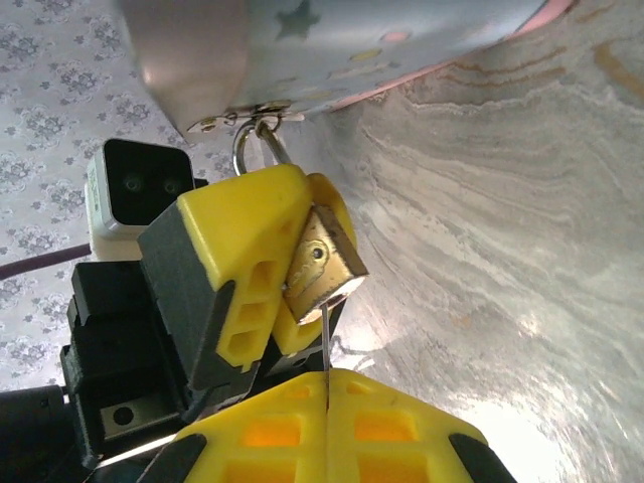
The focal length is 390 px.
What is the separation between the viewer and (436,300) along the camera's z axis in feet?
0.483

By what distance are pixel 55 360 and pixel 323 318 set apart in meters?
0.723

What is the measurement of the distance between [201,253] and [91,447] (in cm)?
7.0

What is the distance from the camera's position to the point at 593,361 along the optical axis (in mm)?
85

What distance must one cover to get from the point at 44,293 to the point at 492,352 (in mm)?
726

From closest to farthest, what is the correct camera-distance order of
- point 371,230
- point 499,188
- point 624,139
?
point 624,139 → point 499,188 → point 371,230

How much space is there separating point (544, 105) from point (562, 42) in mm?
12

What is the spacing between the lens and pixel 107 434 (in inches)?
4.75

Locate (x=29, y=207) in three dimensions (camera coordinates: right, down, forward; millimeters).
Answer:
(-465, -54, 615)

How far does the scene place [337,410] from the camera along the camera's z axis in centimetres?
7.1

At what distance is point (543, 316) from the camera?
9.6 centimetres

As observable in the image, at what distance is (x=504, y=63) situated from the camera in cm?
8.8

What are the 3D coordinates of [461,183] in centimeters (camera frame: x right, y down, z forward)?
(4.0, -1.7, 11.4)

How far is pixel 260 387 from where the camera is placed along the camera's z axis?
0.154 meters

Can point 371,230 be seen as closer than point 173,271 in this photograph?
No

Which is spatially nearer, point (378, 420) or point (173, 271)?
point (378, 420)

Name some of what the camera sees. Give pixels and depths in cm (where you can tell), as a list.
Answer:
- pale blue tin [332,50]
- thin silvery key [325,337]
- brass padlock [322,264]: 11.3 cm

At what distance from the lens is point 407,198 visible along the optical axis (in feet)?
0.489
